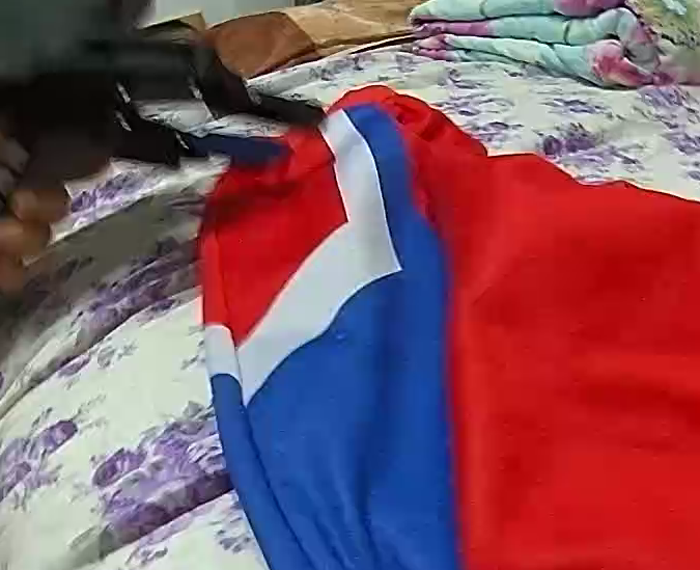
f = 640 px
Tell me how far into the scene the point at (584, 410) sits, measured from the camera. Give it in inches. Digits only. 5.4
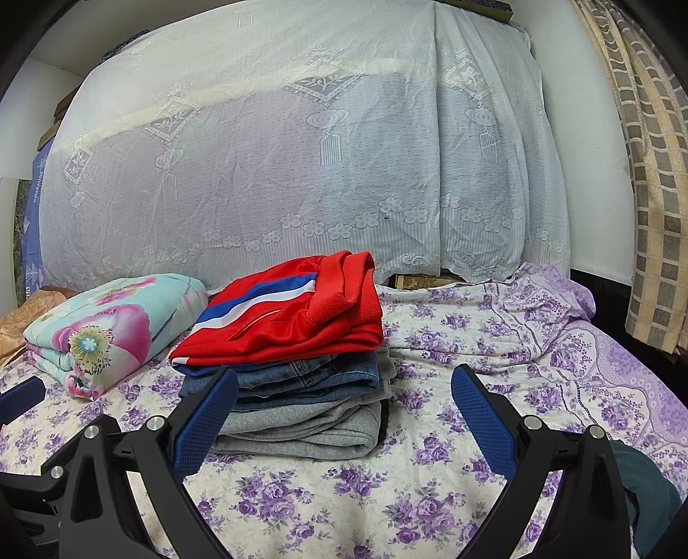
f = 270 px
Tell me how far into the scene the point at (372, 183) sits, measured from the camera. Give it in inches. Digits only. 21.3
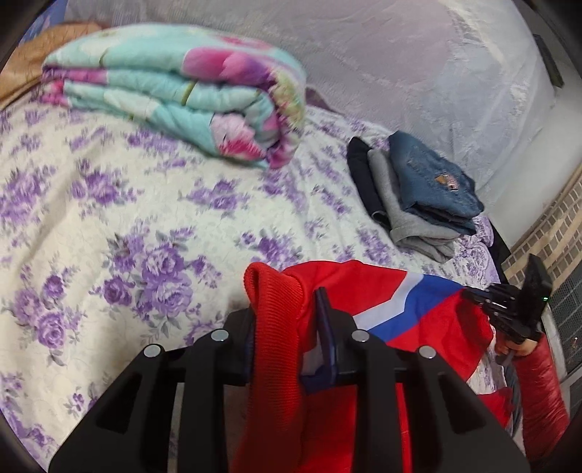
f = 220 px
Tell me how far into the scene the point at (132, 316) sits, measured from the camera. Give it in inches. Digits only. 3.8
